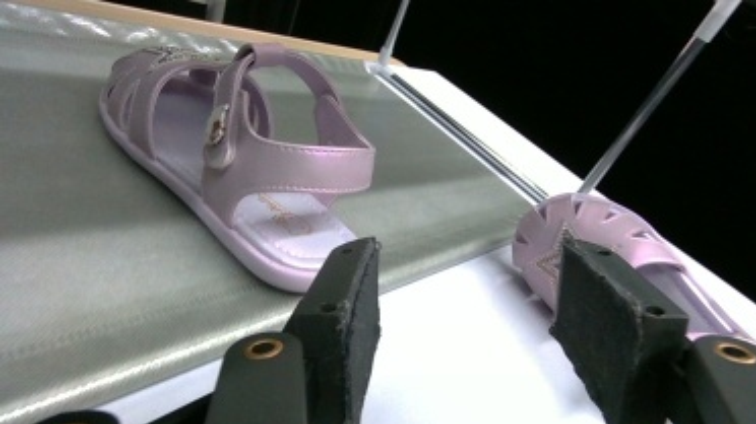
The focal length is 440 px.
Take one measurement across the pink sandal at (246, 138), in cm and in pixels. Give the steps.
Physical size ~ 8.3 cm
Edges: (185, 202), (315, 67)
Apparent size = sqrt((315 - 185)**2 + (202 - 67)**2) = 187 px
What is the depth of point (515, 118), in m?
1.241
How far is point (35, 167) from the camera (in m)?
0.179
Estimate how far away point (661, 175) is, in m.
1.102
